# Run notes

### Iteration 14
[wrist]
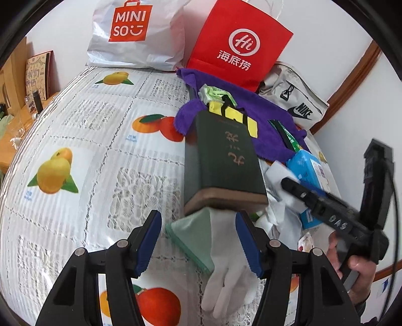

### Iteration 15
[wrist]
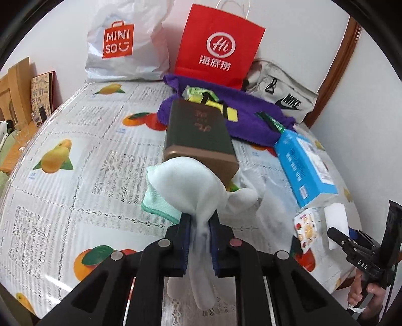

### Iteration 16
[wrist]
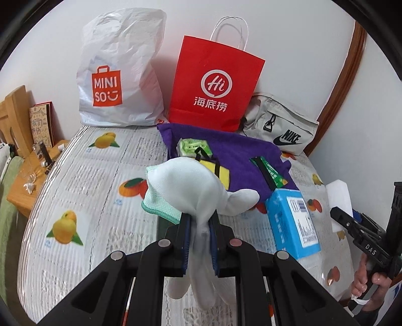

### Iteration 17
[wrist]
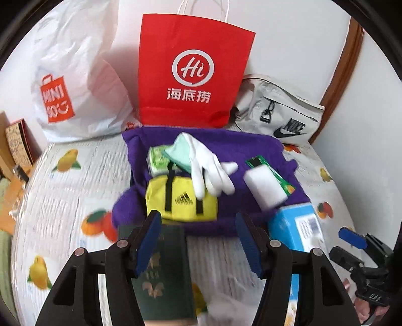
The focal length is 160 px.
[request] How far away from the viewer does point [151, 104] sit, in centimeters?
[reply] 31.8 cm.
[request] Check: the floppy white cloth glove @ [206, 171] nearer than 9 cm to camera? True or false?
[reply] False.
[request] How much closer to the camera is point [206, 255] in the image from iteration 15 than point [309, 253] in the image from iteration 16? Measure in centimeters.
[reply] 10.0 cm.
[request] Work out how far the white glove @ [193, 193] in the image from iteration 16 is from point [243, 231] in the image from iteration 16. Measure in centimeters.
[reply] 22.2 cm.
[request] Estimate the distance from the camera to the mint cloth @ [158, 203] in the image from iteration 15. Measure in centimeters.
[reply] 13.4 cm.
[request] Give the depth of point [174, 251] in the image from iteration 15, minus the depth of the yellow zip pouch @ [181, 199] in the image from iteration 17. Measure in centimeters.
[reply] -15.9 cm.
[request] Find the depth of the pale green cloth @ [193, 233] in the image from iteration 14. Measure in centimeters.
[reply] 14.4 cm.
